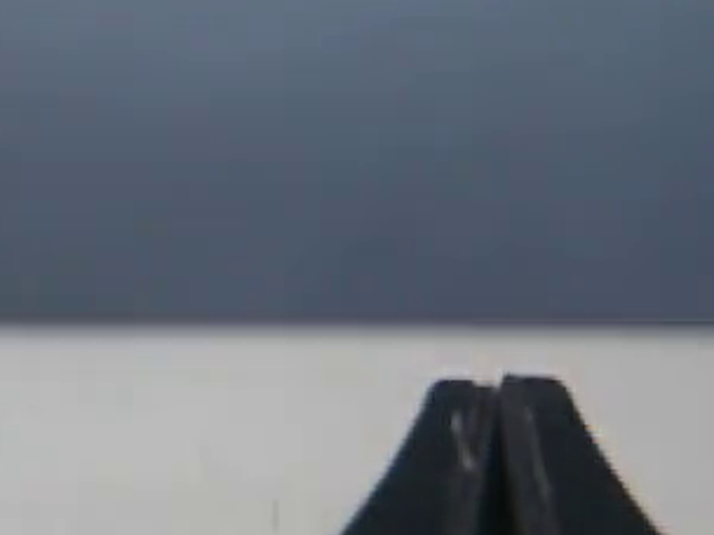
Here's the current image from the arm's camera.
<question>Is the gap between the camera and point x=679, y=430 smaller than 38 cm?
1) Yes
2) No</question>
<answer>2</answer>
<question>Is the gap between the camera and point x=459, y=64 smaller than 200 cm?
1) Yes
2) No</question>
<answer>1</answer>
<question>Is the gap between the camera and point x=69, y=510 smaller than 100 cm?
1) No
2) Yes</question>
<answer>2</answer>
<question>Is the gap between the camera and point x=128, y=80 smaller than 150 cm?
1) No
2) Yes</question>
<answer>2</answer>
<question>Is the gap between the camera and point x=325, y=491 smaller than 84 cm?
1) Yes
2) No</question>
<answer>1</answer>
